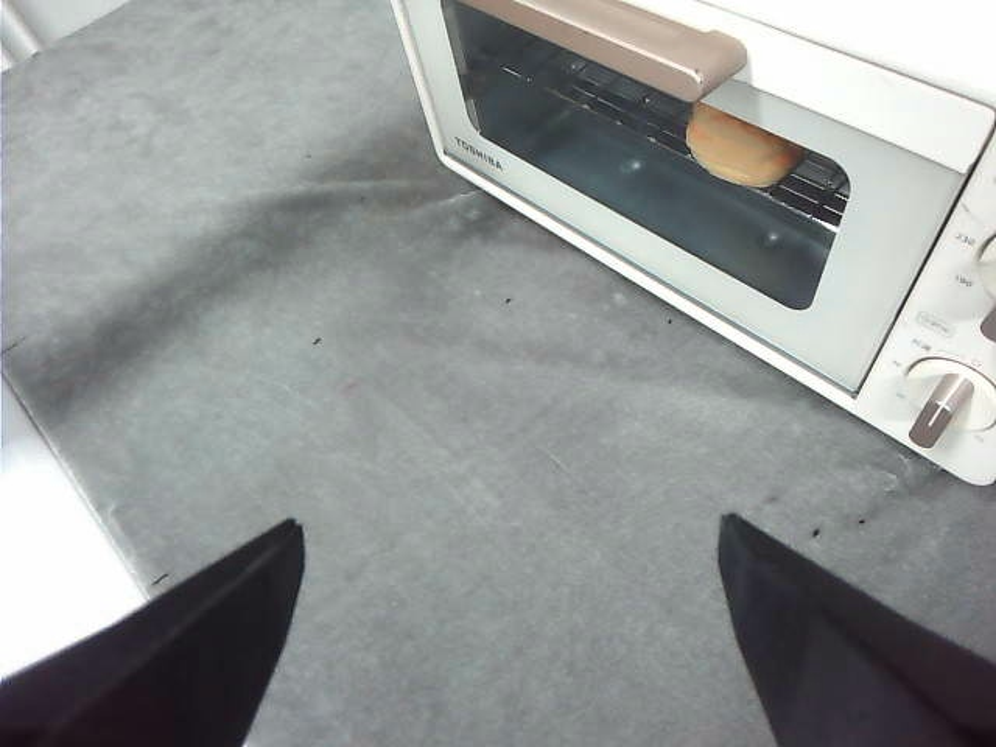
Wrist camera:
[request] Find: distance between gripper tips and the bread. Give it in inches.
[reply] 9.2
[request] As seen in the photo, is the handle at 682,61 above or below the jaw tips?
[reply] above
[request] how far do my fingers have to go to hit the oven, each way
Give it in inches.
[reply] right: 5.1, up: 1.1, forward: 6.1
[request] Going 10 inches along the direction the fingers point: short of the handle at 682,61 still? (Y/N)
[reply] N
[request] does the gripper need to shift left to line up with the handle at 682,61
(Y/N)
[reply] N
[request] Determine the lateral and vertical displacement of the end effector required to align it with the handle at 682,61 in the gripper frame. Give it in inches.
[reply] right: 2.2, up: 3.3
